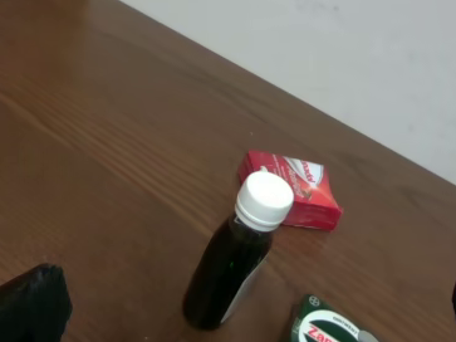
> Which way, left or right, should the green Zam-Buk box at (328, 341) be pushed, as seen from the camera, to bring it to the middle of the picture?
Left
> If the wrist turned the camera away from the green Zam-Buk box at (328, 341), would it be turning right or left?
Left
> If an object sitting exactly at the photo's centre swapped places with the red box at (317, 211), which way would the red box at (317, 211) move, right or left?
Left
